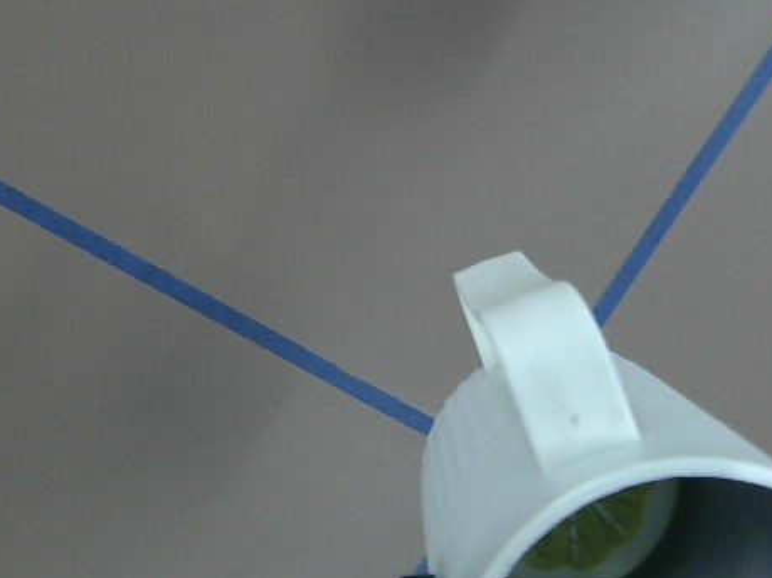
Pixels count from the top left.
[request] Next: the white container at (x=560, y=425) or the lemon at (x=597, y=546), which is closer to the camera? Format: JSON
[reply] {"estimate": "white container"}
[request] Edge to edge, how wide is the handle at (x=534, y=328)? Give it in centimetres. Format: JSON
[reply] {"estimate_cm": 2.2}
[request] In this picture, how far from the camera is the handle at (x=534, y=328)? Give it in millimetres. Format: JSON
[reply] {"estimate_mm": 154}
